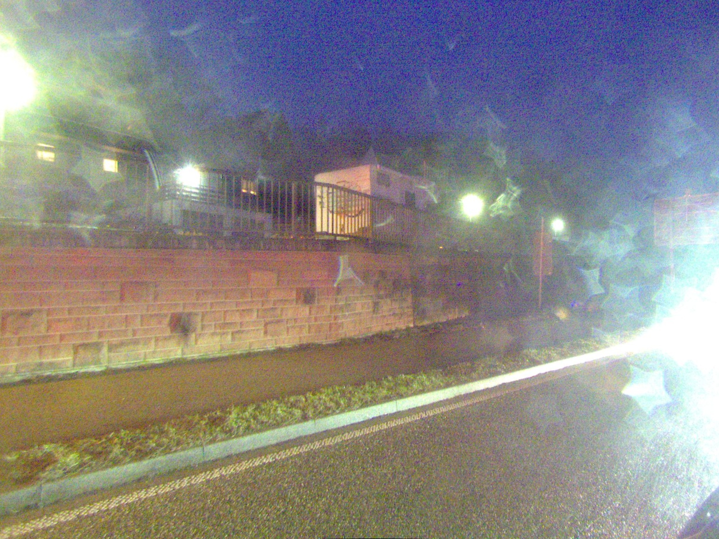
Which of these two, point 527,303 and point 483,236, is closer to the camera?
point 483,236

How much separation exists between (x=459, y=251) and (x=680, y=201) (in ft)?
59.1

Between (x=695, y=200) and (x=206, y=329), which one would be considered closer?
(x=206, y=329)

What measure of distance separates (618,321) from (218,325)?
32.2 feet

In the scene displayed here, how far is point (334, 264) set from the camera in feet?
26.2

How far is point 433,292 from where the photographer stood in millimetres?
11630

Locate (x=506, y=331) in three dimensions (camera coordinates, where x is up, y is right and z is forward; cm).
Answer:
(-127, 314, 940)

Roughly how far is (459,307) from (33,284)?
33.7ft

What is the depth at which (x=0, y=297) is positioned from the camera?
5.24 meters

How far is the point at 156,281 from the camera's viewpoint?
6230 millimetres

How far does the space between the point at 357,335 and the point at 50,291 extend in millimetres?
4802

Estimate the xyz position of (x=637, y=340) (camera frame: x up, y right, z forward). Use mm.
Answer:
(-1352, 5519, 8670)

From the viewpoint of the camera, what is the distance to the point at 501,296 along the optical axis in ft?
55.0

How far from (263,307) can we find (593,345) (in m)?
5.72

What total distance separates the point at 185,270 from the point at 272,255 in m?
1.36

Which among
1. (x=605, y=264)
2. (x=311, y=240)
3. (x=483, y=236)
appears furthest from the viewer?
(x=605, y=264)

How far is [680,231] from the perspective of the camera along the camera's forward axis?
23.6 m

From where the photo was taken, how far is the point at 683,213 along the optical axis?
2356cm

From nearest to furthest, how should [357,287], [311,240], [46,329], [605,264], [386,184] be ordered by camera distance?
[46,329] → [311,240] → [357,287] → [386,184] → [605,264]

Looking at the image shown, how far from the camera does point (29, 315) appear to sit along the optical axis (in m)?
5.36

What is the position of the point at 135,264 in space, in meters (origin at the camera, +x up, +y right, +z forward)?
(0.07, -3.00, 6.10)

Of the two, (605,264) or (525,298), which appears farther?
(605,264)

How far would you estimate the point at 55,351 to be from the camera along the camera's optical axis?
18.1 ft
